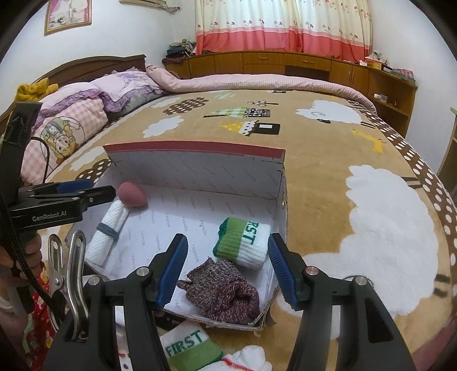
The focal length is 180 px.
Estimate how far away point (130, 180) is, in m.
0.285
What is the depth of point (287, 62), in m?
1.644
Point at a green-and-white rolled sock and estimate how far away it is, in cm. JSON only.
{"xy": [243, 241], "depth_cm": 15.8}
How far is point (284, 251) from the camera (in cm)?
9.2
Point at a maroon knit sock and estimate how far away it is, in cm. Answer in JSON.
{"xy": [223, 291], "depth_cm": 12.6}
